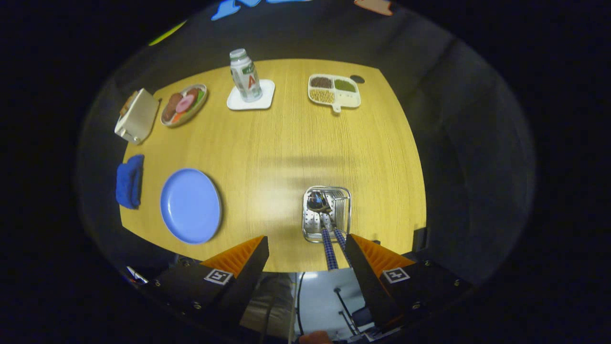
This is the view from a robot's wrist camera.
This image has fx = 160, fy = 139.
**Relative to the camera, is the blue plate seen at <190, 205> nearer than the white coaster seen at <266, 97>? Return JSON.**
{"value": true}

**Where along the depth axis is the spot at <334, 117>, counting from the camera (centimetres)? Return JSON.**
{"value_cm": 38.4}

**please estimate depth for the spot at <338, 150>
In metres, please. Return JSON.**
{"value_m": 0.367}

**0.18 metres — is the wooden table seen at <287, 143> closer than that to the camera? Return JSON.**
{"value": false}

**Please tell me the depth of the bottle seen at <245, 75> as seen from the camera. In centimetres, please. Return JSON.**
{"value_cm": 26.2}

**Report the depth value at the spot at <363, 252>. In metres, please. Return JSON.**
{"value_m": 0.106}

